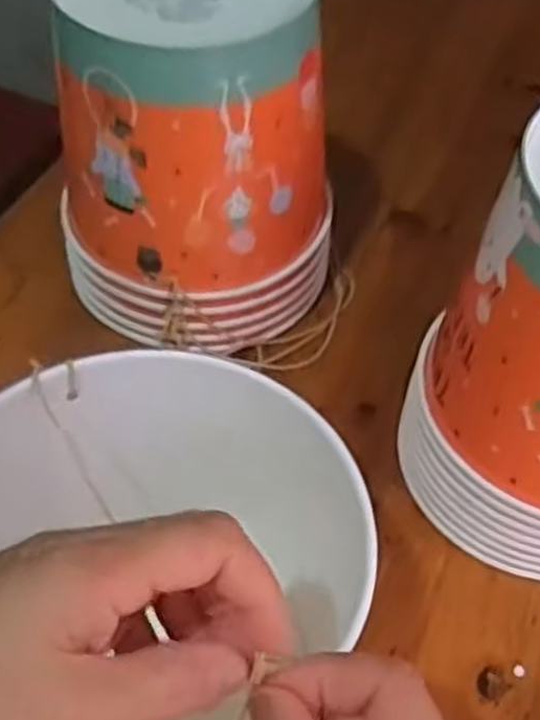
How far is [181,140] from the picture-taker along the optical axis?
0.428m

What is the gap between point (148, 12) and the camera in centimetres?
44.0

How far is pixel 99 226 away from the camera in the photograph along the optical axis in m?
0.481

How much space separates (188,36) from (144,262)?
0.374 feet

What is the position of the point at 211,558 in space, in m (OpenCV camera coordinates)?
(-0.016, 0.056, 0.229)

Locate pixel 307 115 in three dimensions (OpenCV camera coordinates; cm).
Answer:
(2.0, -12.2, 45.7)

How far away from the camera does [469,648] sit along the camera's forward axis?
0.399m

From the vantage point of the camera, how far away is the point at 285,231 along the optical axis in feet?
1.594

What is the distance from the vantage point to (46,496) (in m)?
0.337

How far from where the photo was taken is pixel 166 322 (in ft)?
1.625

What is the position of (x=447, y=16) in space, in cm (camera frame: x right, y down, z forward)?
(15.8, -29.6, 78.9)

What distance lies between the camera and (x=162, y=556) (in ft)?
0.725

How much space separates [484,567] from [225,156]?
0.810 feet

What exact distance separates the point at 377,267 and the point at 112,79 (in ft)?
0.719

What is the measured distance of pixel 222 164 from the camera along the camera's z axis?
43.8 centimetres
